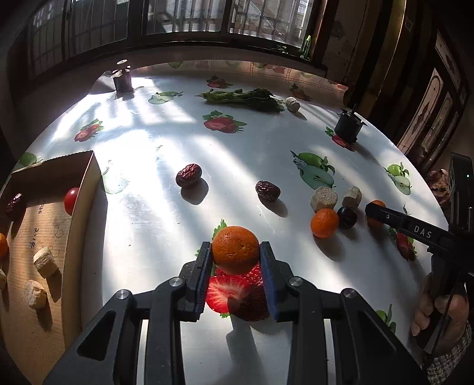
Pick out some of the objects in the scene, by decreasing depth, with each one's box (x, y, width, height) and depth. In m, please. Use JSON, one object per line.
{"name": "beige cylindrical piece", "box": [285, 97, 15, 16], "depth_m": 0.368}
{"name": "green leafy vegetable", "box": [202, 88, 82, 25], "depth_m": 0.345}
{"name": "beige cylindrical piece", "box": [342, 186, 20, 22], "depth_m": 0.193}
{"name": "dried red date", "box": [255, 181, 26, 21], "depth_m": 0.188}
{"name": "beige cylindrical piece", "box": [310, 187, 28, 25], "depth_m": 0.188}
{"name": "dried red date", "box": [175, 163, 27, 25], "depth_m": 0.181}

